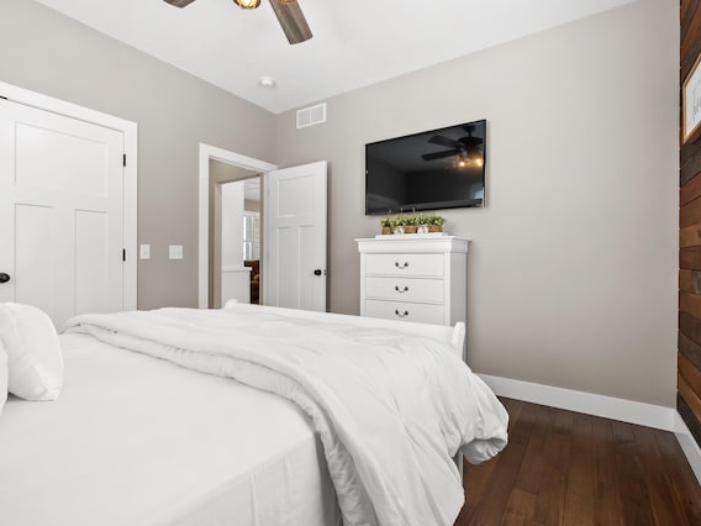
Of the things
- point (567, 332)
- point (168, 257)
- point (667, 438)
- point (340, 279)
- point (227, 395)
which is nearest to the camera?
point (227, 395)

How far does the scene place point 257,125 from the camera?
404 cm

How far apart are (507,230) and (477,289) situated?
0.51 m

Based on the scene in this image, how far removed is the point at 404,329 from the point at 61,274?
2369 millimetres

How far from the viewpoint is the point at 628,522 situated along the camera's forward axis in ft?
5.00

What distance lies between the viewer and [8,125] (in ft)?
7.80

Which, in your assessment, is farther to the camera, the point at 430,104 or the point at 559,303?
the point at 430,104

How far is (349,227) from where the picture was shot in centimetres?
376

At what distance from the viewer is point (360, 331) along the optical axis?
1.58 meters

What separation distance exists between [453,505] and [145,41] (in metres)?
3.51

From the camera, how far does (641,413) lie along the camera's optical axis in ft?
8.12

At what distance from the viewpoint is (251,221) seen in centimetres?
899

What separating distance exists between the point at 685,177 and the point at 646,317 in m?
0.87

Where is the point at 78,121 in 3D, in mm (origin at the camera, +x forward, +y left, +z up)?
(2685, 1892, 982)

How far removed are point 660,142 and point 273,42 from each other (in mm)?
2734

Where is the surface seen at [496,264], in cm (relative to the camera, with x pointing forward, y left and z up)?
(300, -112, -1)

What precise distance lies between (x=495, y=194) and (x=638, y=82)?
42.2 inches

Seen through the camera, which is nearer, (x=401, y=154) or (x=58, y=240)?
(x=58, y=240)

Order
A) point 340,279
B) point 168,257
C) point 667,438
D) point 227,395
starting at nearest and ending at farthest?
point 227,395 < point 667,438 < point 168,257 < point 340,279

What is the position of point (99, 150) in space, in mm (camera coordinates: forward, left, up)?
(2799, 1819, 817)

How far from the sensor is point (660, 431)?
238cm

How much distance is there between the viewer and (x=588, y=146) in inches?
105

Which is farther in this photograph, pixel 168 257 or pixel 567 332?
pixel 168 257
